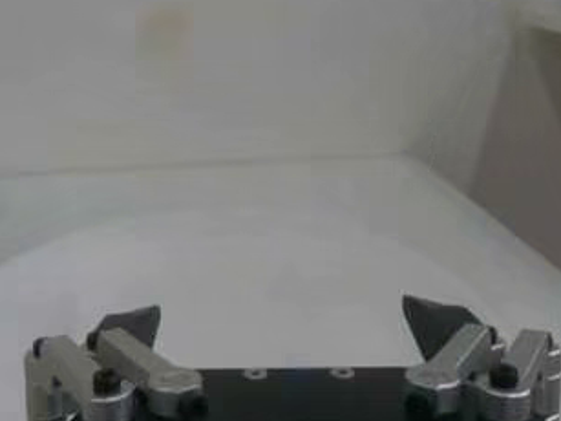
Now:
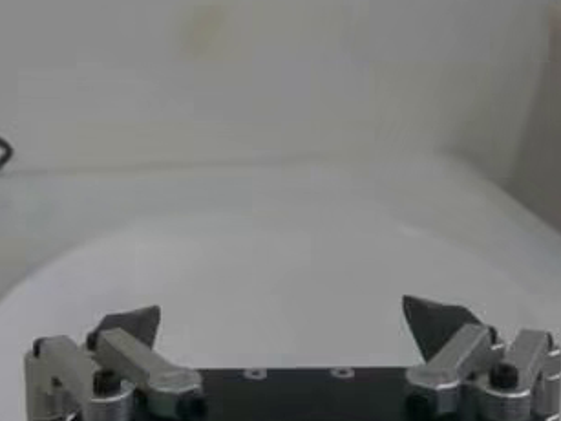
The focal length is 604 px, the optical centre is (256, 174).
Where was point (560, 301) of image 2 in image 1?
[514, 305]
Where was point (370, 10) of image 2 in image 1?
[331, 10]
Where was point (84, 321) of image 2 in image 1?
[28, 329]
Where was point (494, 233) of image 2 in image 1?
[452, 236]
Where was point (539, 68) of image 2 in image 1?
[500, 71]
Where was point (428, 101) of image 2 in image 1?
[390, 103]
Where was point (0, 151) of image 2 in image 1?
out of view
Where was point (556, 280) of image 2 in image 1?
[511, 284]
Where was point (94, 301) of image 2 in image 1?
[39, 308]
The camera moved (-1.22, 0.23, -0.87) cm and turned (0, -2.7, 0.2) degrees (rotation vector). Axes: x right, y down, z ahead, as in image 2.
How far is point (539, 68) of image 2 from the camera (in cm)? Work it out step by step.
Same point in image 1: (500, 71)
Lens distortion: small
Corrected for the turn = (500, 71) rotated by (0, 2.7, -0.2) degrees = (533, 68)
Parallax in x = 533 - 539 = -6 px, too small to triangulate
Depth by eye ~ 67.6 cm
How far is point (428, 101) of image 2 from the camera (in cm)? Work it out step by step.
Same point in image 1: (390, 103)
Lens distortion: small
Corrected for the turn = (390, 103) rotated by (0, 2.7, -0.2) degrees = (420, 102)
Parallax in x = 420 - 428 = -8 px, too small to triangulate
Depth by eye ~ 66.7 cm
